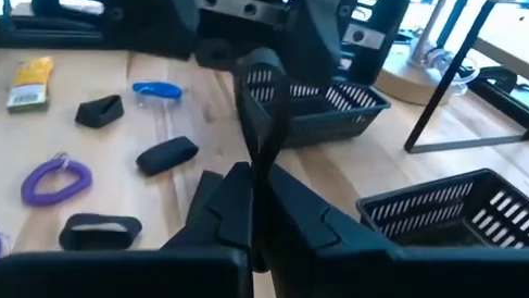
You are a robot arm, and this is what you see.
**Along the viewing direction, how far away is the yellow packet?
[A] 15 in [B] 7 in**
A

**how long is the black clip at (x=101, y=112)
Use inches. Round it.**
2 in.

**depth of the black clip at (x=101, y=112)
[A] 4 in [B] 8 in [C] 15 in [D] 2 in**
C

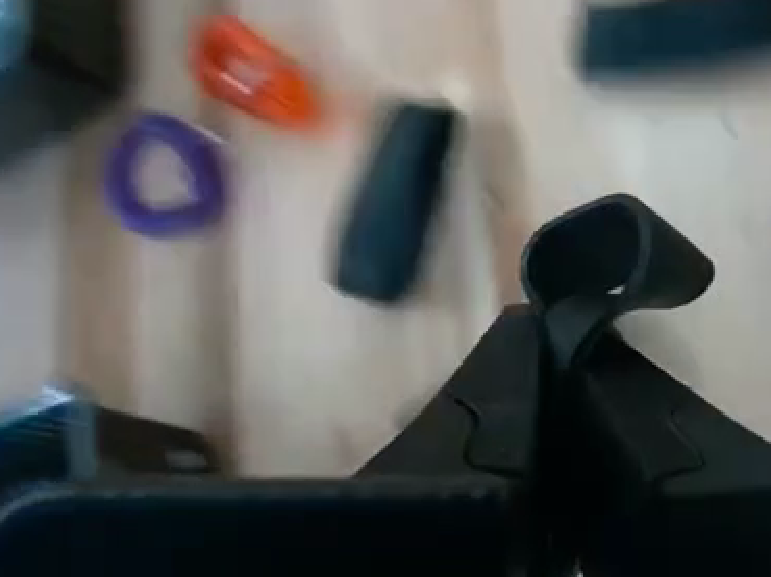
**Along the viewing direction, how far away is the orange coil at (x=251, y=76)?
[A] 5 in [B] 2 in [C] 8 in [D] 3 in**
C

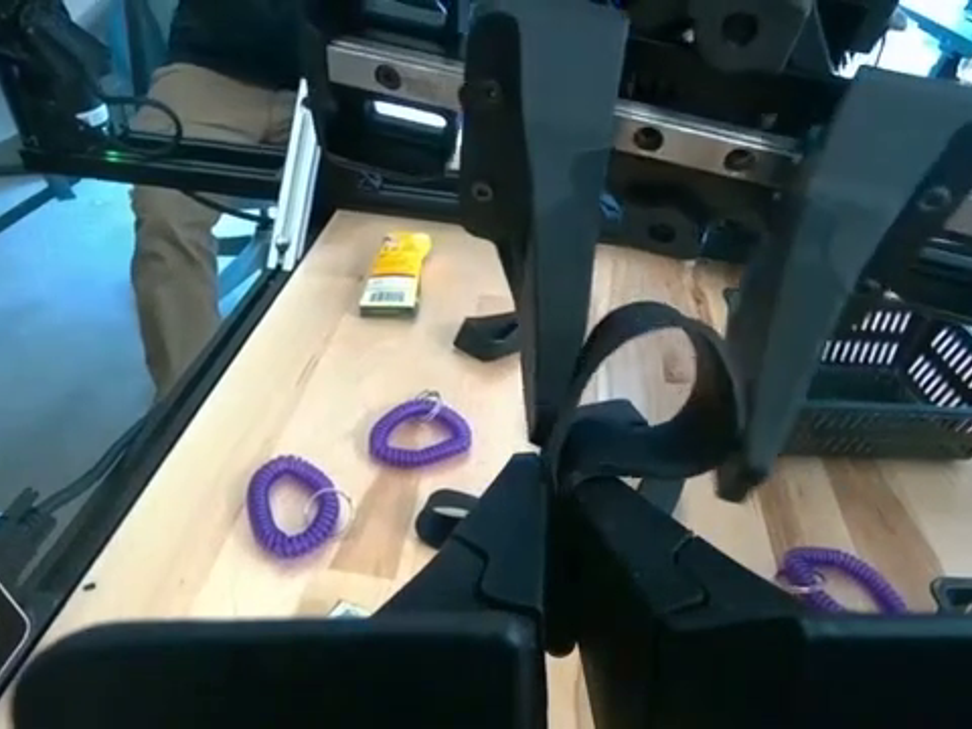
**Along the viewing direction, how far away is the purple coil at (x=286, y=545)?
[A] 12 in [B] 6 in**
A

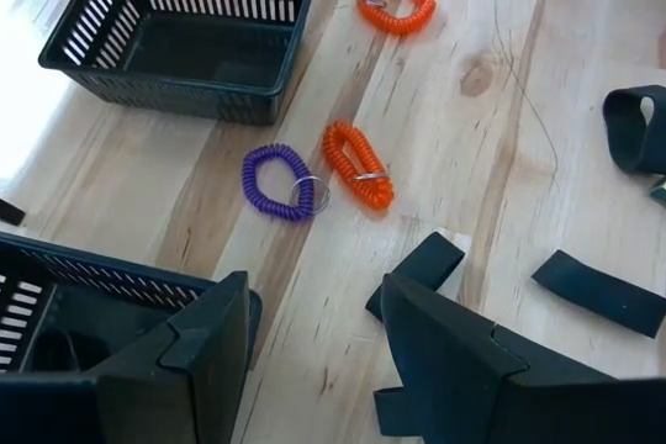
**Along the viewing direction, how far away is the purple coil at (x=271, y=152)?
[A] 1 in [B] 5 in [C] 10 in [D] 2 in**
C

